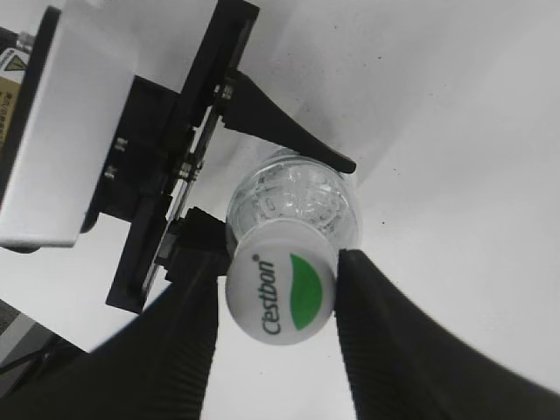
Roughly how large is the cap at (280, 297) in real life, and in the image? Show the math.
Physical span ≈ 3.4 cm
Edge pixels: (279, 344), (282, 220)
Apparent span = √((282 - 279)² + (344 - 220)²) = 124 px
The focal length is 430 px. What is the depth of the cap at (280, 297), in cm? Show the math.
Distance = focal length · physical span / apparent span = 430 · 3.4 / 124 = 11.8 cm
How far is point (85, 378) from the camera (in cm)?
6.5
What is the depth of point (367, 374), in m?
0.09
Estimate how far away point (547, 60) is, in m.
0.25
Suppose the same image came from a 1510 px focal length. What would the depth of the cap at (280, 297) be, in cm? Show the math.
Distance = focal length · physical span / apparent span = 1510 · 3.4 / 124 = 41.4 cm
